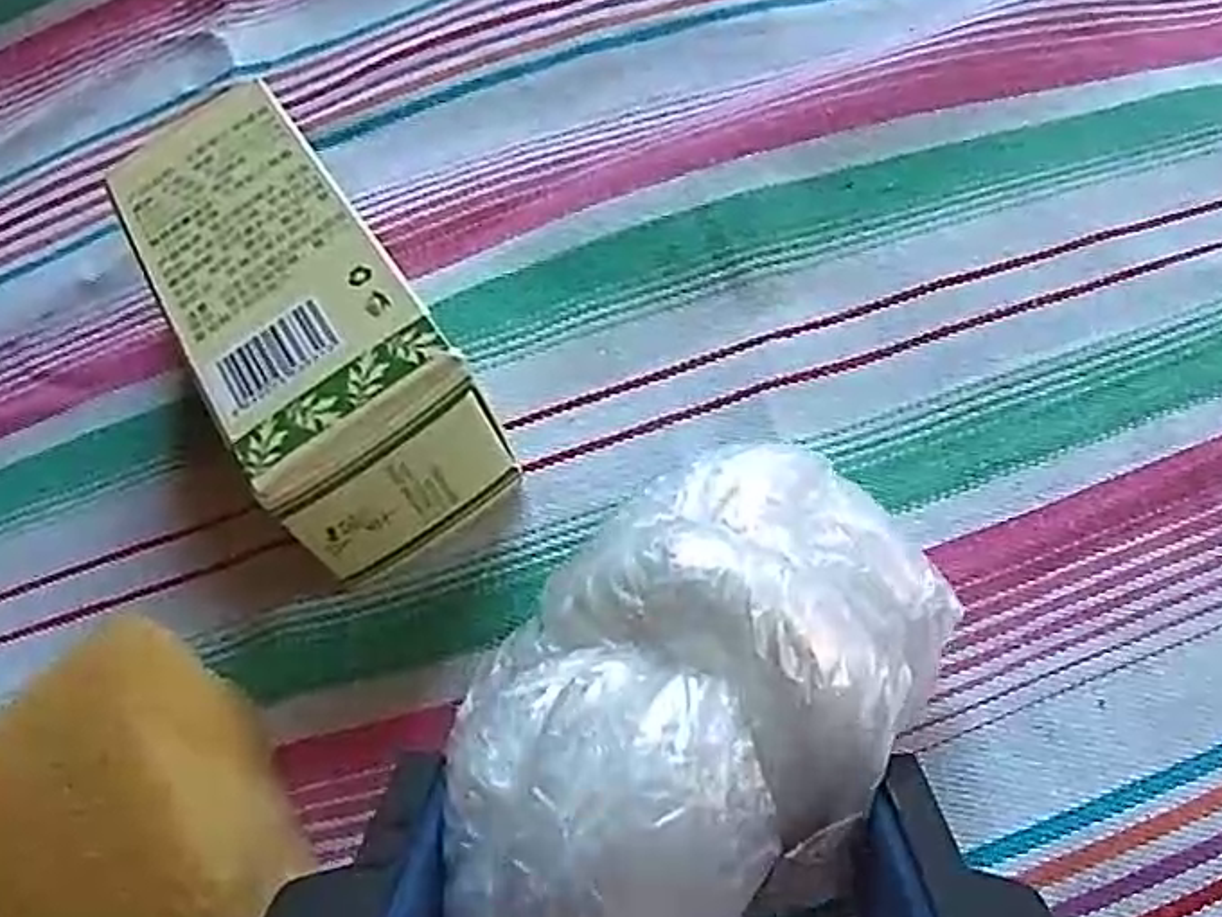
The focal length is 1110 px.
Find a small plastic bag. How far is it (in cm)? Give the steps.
Pixel: (716, 676)
Edge pixels: (537, 616), (782, 851)
Size in the image = sqrt((782 - 537)^2 + (851 - 616)^2) = 339 px
Real size: about 3.4 cm
Depth = focal length * real size / size in the image = 1110 * 3.4 / 339 = 11.1 cm
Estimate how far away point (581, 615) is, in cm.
10.9
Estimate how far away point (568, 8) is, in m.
0.193
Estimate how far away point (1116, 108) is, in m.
0.166
